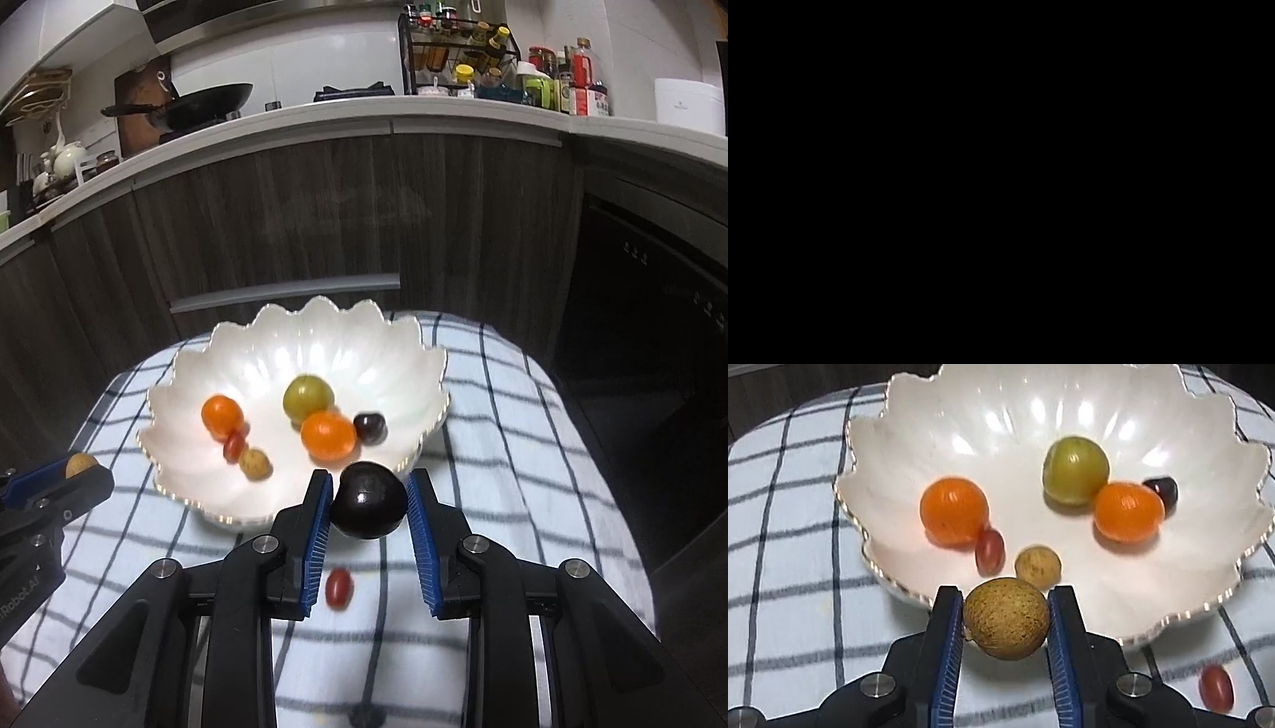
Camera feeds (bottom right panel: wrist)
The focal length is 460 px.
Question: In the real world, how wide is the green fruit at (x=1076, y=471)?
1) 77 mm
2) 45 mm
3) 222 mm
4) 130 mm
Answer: 2

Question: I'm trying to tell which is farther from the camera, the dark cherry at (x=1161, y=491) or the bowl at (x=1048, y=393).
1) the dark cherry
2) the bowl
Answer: 2

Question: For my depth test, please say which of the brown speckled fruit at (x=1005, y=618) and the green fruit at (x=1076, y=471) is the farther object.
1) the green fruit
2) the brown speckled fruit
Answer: 1

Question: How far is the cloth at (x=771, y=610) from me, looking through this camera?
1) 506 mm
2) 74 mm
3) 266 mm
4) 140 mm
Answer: 3

